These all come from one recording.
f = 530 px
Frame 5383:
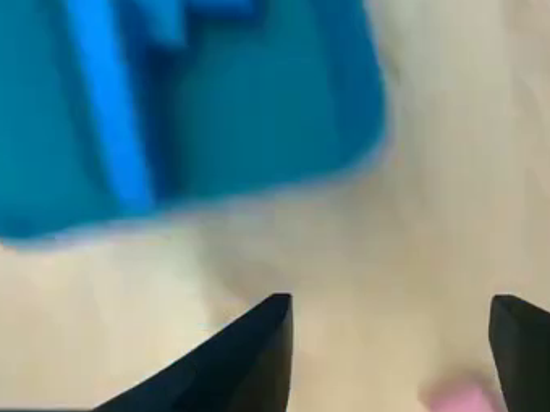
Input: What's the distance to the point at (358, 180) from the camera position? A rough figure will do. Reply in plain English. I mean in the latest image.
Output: Roughly 219 millimeters.
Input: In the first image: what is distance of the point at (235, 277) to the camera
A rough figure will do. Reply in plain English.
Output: Depth: 222 millimeters.
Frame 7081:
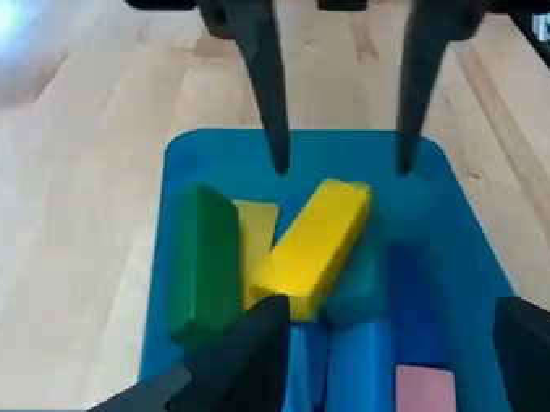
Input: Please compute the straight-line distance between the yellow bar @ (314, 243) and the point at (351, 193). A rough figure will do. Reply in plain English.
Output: It's about 38 millimeters.
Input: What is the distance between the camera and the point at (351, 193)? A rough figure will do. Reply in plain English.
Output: About 244 millimeters from the camera.
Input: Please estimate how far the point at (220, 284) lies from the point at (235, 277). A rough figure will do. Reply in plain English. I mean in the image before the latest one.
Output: Approximately 7 millimeters.
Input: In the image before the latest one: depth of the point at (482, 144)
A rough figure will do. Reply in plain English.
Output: About 216 millimeters.
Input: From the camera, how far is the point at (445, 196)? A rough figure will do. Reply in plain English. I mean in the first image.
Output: I'd estimate 217 millimeters.
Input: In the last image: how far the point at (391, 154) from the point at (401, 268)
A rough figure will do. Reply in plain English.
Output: Somewhere around 57 millimeters.
